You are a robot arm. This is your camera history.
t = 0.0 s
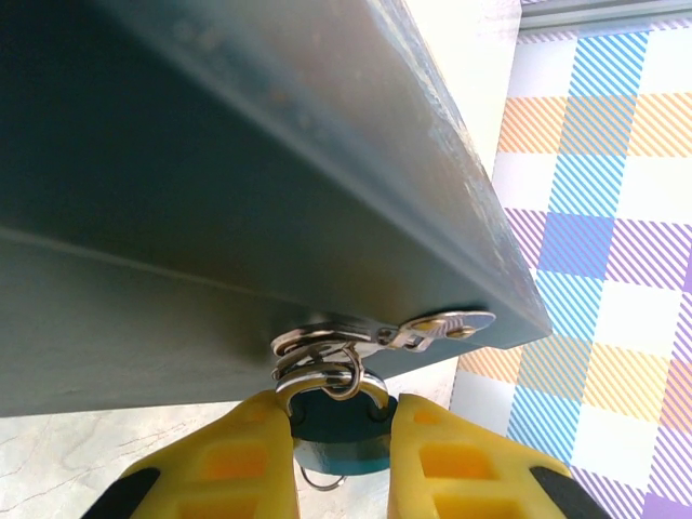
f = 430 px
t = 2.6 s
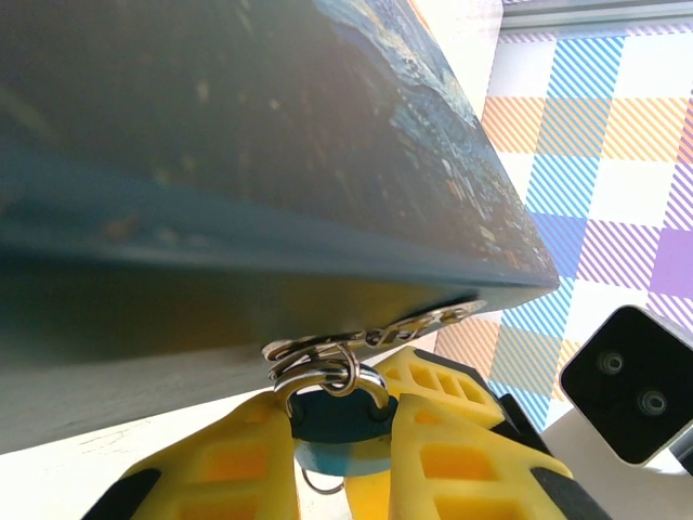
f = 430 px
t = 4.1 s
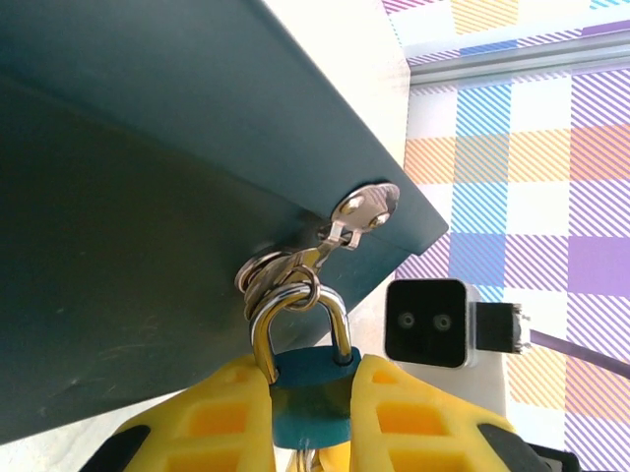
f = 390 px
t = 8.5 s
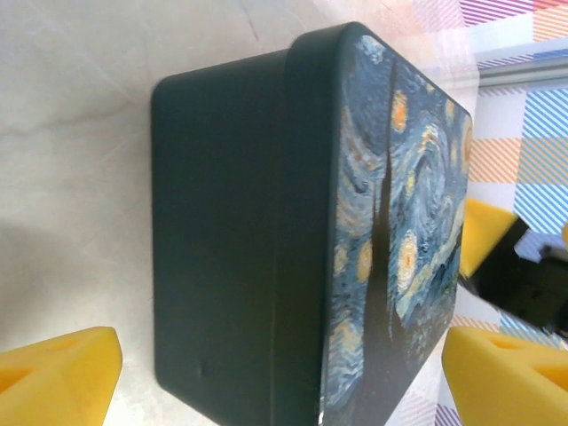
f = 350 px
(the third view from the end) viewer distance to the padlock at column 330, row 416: 3.2 in
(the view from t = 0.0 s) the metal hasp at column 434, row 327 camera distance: 3.4 in
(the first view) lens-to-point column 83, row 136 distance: 1.3 in
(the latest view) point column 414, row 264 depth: 5.3 in
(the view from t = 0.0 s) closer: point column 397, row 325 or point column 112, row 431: Point column 397, row 325
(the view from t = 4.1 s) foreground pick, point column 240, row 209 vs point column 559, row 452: Point column 240, row 209
